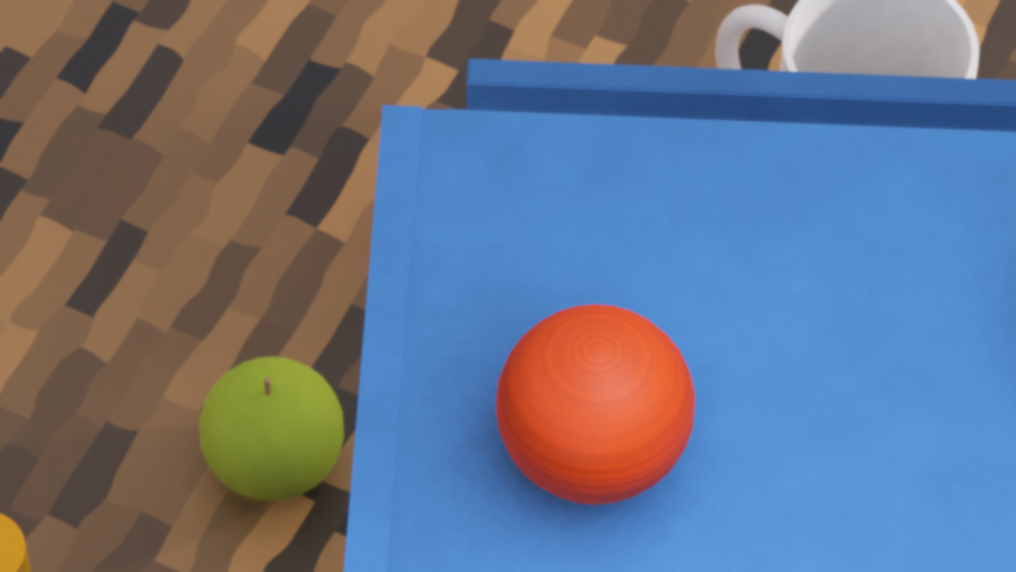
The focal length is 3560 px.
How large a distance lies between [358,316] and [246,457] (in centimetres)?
11.8

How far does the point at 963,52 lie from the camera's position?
60.42 inches

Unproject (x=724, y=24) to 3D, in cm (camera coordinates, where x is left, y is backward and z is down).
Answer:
(-9.5, -156.5, -11.5)

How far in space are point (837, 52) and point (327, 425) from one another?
289 mm

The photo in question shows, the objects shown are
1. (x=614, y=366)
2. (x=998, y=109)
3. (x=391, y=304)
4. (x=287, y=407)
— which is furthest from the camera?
(x=287, y=407)

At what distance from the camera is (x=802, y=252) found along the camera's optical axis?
1077mm

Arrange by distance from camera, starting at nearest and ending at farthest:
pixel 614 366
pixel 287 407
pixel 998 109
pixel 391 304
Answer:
pixel 614 366
pixel 391 304
pixel 998 109
pixel 287 407

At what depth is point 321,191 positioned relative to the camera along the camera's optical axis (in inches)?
63.35

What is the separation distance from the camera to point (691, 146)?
1.099 meters

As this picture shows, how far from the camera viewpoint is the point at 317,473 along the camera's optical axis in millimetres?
1490

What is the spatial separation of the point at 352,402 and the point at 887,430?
535 mm

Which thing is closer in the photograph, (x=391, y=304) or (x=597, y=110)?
(x=391, y=304)

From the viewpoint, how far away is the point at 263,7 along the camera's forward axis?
1669 millimetres

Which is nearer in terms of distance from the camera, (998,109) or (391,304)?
(391,304)

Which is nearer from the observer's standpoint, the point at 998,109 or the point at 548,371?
the point at 548,371

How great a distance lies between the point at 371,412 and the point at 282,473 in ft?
1.450

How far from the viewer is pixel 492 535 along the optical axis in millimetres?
1021

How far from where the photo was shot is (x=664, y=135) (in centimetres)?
110.1

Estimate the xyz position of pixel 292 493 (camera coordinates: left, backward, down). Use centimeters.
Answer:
(9.0, -149.4, 8.7)

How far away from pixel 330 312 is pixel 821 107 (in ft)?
1.110

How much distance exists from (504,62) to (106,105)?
1.233 feet

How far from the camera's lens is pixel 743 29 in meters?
1.559

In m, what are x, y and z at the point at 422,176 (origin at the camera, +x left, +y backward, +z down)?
(0.026, -1.092, -0.034)
